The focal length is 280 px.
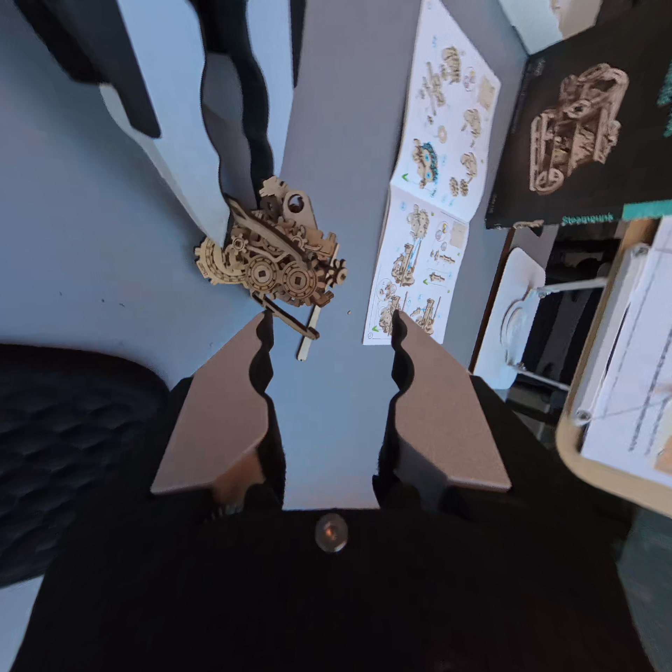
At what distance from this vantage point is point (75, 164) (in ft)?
0.461

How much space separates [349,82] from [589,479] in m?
0.472

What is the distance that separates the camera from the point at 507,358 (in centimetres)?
48.7

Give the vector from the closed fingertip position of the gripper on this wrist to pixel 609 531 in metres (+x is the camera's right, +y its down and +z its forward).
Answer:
(3.273, 2.355, 3.219)

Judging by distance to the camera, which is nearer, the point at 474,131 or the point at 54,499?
the point at 54,499

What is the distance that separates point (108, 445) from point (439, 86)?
384 mm

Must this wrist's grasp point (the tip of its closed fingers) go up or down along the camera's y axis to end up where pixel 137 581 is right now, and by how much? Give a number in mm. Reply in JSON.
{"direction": "down", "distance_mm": 52}

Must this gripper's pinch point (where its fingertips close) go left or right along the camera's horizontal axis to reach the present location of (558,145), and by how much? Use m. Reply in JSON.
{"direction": "right", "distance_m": 0.241}

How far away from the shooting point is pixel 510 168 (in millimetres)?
342

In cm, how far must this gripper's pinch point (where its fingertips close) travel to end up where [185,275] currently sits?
10.2

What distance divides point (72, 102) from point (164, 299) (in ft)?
0.328

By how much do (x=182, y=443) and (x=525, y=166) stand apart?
0.430 meters

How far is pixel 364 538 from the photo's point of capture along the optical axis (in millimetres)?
49

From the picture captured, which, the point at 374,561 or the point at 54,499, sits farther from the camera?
the point at 54,499

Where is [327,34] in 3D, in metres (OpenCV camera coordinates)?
(-0.006, -0.210, 0.196)

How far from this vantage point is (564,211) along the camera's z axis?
29.7cm

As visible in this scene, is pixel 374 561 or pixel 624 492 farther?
pixel 624 492

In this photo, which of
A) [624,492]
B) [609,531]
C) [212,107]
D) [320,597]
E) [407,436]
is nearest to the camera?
[320,597]

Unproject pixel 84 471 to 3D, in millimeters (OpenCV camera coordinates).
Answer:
(-139, 75, 156)

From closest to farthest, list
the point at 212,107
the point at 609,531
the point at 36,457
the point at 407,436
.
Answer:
the point at 407,436 < the point at 36,457 < the point at 212,107 < the point at 609,531

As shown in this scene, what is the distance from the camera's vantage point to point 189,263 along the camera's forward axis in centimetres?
18.0

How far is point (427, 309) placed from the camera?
336mm

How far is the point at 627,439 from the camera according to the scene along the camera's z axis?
0.312 m

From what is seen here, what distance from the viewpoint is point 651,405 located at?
0.995 feet

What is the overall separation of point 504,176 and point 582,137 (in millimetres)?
74

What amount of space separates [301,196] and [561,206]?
0.300 metres

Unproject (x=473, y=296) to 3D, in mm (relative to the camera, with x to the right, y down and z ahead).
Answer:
(191, -55, 390)
